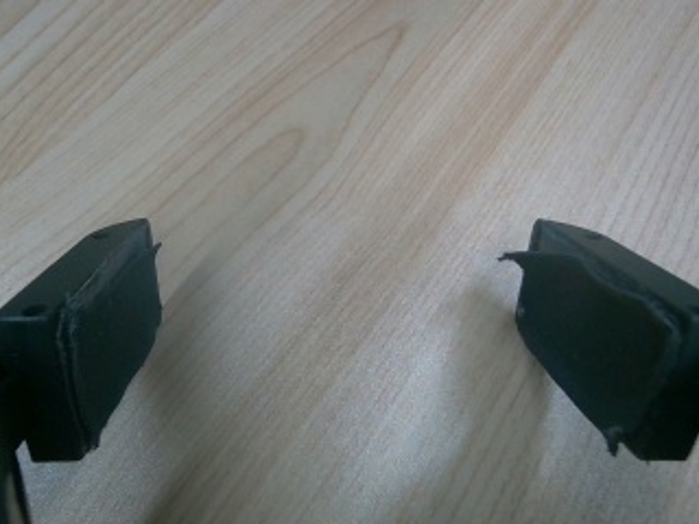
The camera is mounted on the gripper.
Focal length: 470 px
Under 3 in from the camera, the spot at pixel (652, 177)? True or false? False
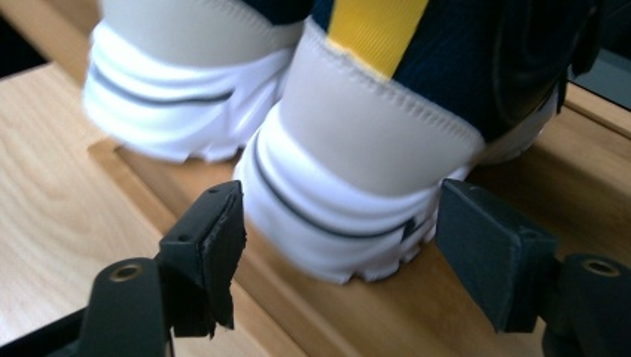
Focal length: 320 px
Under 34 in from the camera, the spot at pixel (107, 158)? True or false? True
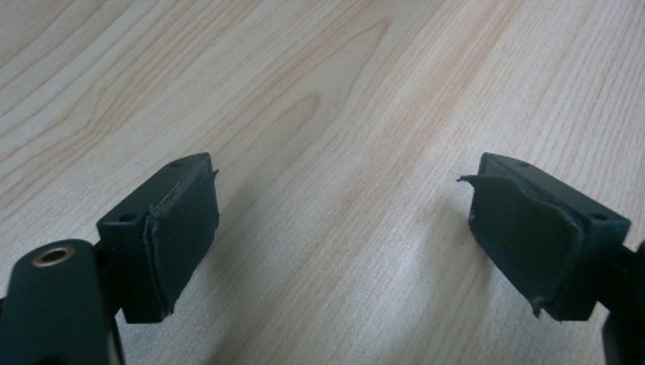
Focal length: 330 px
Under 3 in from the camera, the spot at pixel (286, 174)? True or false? False
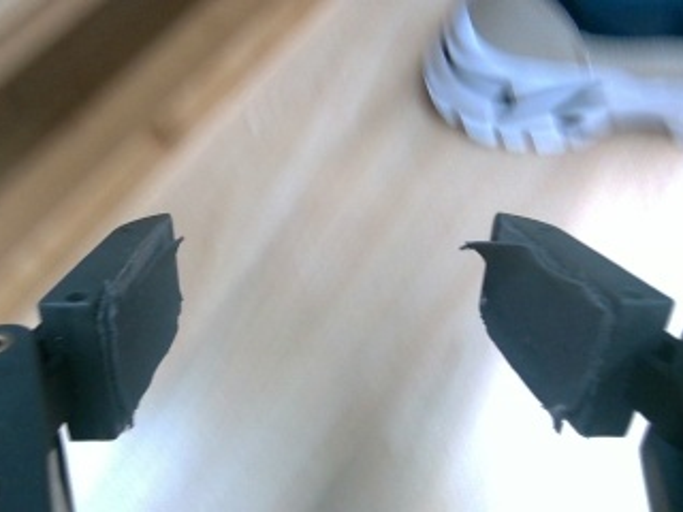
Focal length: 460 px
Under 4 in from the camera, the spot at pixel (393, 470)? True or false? False
